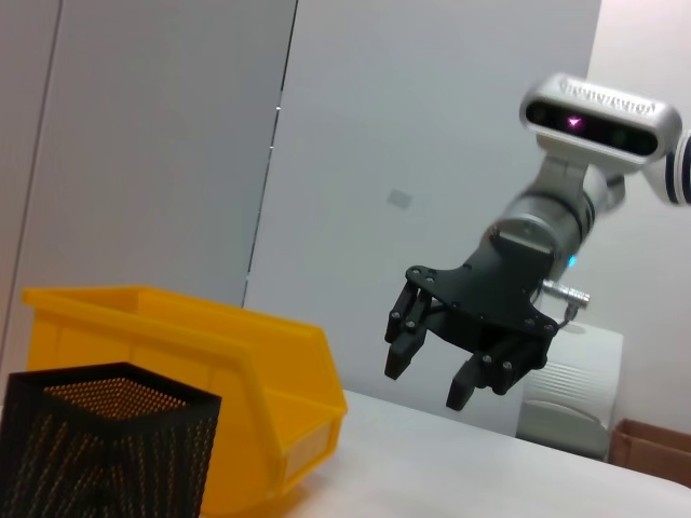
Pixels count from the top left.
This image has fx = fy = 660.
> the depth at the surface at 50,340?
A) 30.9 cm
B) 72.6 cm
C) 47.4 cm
C
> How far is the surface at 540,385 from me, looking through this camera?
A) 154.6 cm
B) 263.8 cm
B
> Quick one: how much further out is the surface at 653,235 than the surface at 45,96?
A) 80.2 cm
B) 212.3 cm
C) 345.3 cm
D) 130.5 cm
B
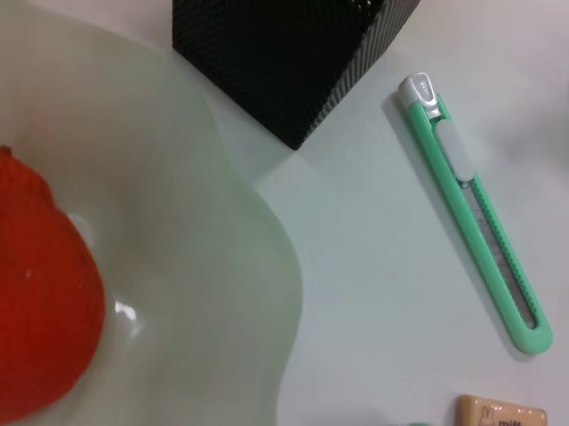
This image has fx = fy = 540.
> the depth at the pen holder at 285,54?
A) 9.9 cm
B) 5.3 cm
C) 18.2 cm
C
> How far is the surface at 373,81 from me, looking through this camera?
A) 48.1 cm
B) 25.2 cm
B
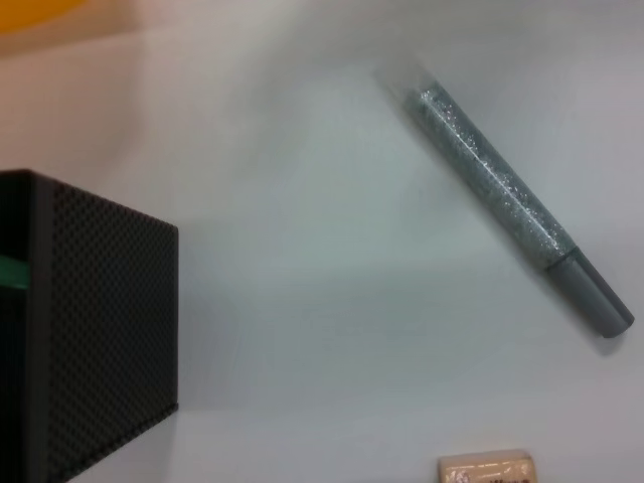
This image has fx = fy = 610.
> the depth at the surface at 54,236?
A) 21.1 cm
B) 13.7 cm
B
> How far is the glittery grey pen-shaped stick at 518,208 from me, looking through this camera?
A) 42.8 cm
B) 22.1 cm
B
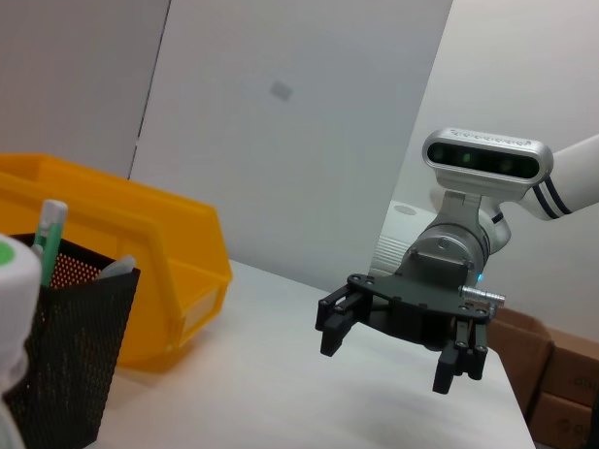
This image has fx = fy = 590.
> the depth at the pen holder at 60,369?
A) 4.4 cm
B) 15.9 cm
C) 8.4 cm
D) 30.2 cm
D
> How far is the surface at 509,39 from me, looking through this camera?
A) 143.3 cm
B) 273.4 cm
B
